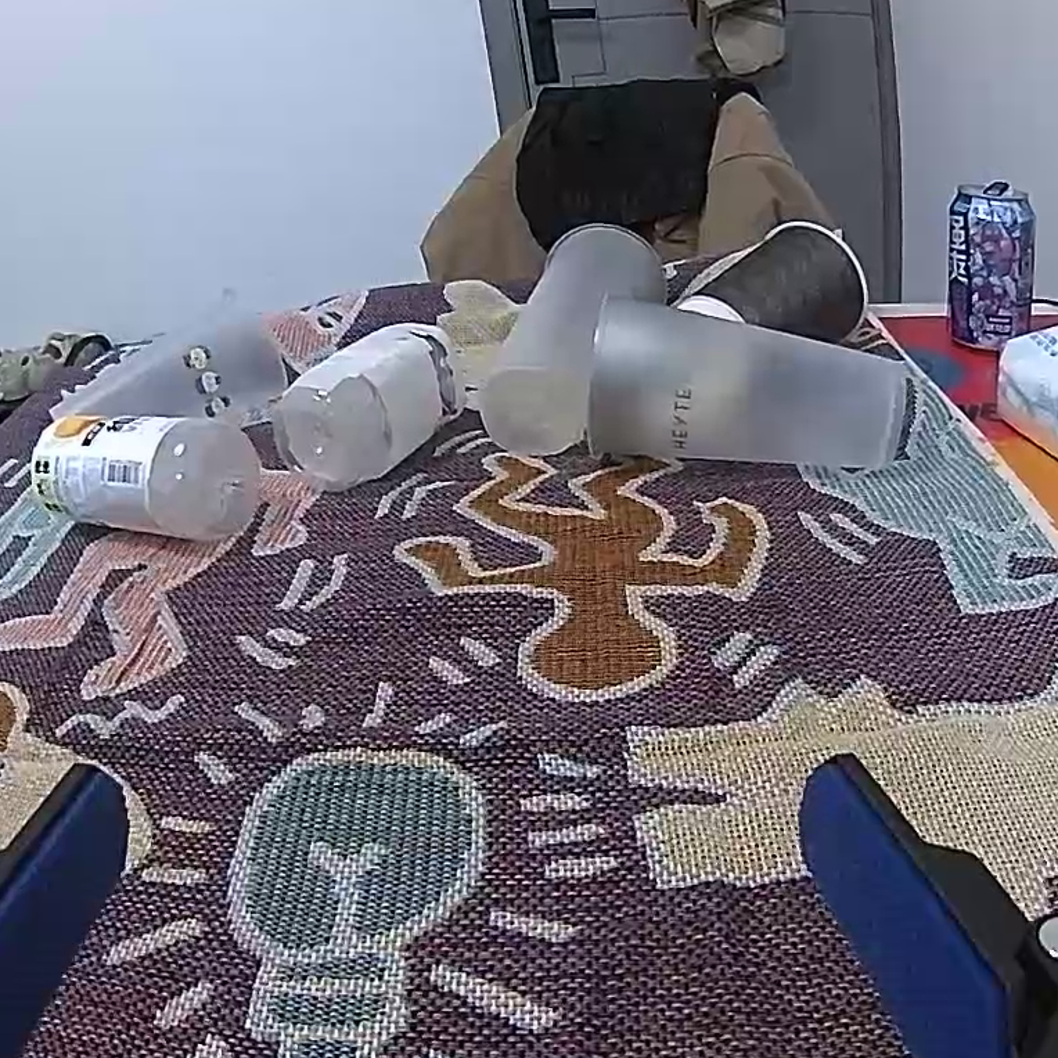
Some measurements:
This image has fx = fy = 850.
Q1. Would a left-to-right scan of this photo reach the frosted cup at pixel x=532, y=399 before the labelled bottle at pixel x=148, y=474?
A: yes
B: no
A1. B

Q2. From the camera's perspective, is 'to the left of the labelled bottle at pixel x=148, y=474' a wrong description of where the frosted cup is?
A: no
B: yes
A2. B

